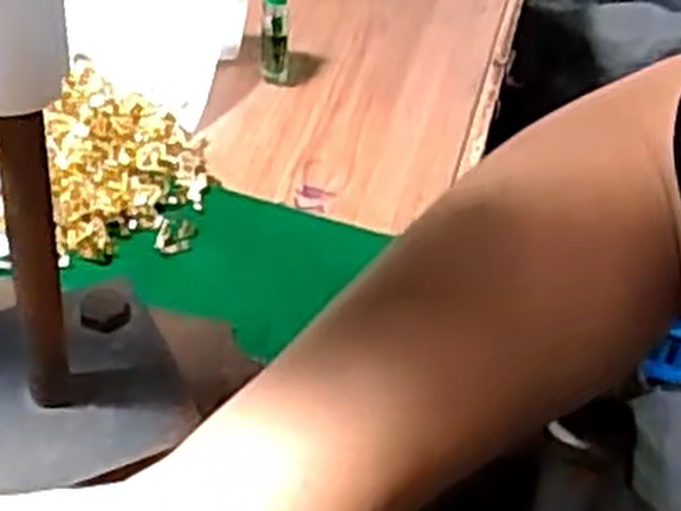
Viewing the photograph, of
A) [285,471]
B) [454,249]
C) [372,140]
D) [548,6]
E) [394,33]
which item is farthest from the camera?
[548,6]

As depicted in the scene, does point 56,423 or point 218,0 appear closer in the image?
point 56,423

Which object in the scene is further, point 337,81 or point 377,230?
point 337,81

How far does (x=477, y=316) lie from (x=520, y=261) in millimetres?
22

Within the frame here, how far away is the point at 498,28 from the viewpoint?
24.48 inches

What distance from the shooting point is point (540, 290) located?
326 millimetres

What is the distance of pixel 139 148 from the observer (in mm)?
489

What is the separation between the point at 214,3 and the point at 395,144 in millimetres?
126

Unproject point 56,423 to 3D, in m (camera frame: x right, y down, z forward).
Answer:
(-0.091, 0.053, 0.339)

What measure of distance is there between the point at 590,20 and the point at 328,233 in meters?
0.495

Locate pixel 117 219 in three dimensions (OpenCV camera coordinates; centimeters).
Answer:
(-9.8, -1.6, 45.9)

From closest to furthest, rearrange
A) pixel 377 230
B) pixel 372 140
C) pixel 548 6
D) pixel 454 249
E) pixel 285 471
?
1. pixel 285 471
2. pixel 454 249
3. pixel 377 230
4. pixel 372 140
5. pixel 548 6

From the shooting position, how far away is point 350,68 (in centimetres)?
57.8

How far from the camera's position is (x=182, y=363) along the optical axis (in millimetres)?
366

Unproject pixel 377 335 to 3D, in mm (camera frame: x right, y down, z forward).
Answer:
(10, 23, 313)

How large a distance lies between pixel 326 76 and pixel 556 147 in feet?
0.795

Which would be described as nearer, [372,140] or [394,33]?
[372,140]

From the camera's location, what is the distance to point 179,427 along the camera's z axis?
0.341 m

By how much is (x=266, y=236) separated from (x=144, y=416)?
0.144 meters

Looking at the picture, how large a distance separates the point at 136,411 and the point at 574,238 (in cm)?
14.8

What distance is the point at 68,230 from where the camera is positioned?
45.1cm

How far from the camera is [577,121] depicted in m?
0.353

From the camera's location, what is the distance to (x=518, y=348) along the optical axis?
32.3 cm
